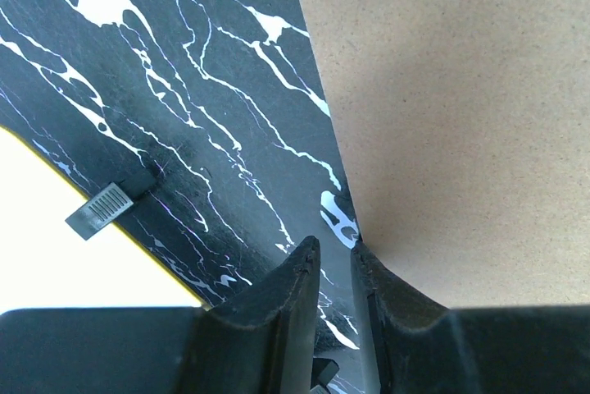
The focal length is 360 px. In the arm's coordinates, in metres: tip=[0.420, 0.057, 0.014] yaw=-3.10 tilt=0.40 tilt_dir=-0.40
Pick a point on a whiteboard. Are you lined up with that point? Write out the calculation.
Whiteboard: pixel (40, 247)
Where the gripper would land: (337, 238)
Error right in the picture ≈ -0.130 m
Error up in the picture ≈ -0.011 m
Picture right, in the arm's axes = (cos(yaw), sin(yaw)) = (cos(-3.10), sin(-3.10)) = (-0.999, -0.042)
Picture up, in the arm's axes = (-sin(yaw), cos(yaw)) = (0.042, -0.999)
Move = error right × picture right + error up × picture up = -0.130 × (-0.999, -0.042) + (-0.011) × (0.042, -0.999) = (0.129, 0.016) m
Target = tip + move = (0.420, 0.057) + (0.129, 0.016) = (0.549, 0.073) m
Distance to move = √(0.129² + 0.016²) = 0.130 m
Lined up (within 0.02 m)? 0.130 ≥ 0.02, so no
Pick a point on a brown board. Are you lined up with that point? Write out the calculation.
Brown board: pixel (508, 148)
Where the gripper would land: (337, 238)
Error right in the picture ≈ 0.051 m
Error up in the picture ≈ 0.059 m
Picture right, in the arm's axes = (cos(yaw), sin(yaw)) = (cos(-3.10), sin(-3.10)) = (-0.999, -0.042)
Picture up, in the arm's axes = (-sin(yaw), cos(yaw)) = (0.042, -0.999)
Move = error right × picture right + error up × picture up = 0.051 × (-0.999, -0.042) + 0.059 × (0.042, -0.999) = (-0.048, -0.061) m
Target = tip + move = (0.420, 0.057) + (-0.048, -0.061) = (0.372, -0.004) m
Distance to move = √((-0.048)² + (-0.061)²) = 0.078 m
Lined up (within 0.02 m)? 0.078 ≥ 0.02, so no
